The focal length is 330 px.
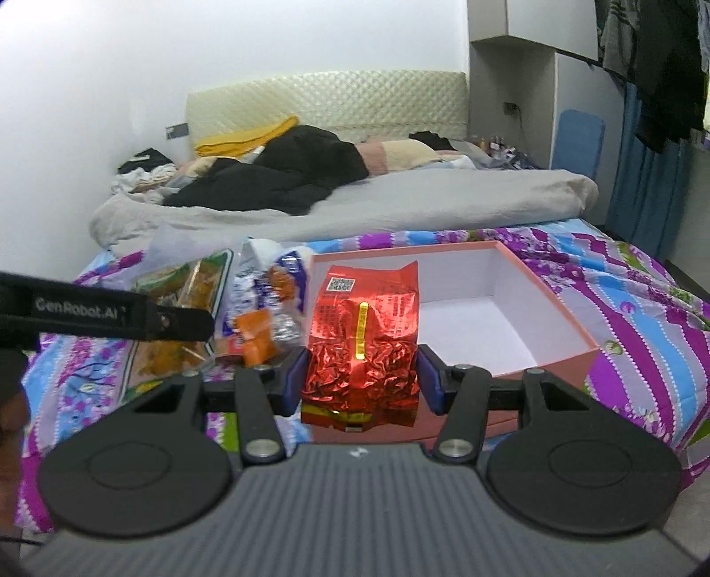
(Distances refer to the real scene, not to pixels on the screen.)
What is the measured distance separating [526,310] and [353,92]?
70.74 inches

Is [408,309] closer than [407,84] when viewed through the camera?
Yes

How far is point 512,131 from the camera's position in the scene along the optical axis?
6.531 feet

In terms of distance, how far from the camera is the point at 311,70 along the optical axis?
5.770ft

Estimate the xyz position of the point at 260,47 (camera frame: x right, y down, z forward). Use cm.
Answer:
(-62.8, -142.3, 163.5)

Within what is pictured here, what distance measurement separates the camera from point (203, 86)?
169.7 cm

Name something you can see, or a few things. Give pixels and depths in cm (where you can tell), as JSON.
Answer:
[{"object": "green bag", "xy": [195, 284]}, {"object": "red foil packet", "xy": [368, 337], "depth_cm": 13.7}]

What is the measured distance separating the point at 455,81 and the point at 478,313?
186.8 cm

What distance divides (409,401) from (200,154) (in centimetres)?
202.2

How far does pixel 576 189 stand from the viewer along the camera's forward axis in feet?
3.11

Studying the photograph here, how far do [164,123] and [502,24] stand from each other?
218.5cm

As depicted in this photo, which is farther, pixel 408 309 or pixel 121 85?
pixel 121 85

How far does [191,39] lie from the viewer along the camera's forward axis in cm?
151.3

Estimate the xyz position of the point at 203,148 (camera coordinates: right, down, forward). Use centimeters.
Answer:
(-94.0, -75.5, 171.1)

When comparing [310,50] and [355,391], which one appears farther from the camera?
[310,50]

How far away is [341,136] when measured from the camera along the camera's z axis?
6.260 ft

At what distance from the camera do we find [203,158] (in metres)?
1.19

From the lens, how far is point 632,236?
1.78 m
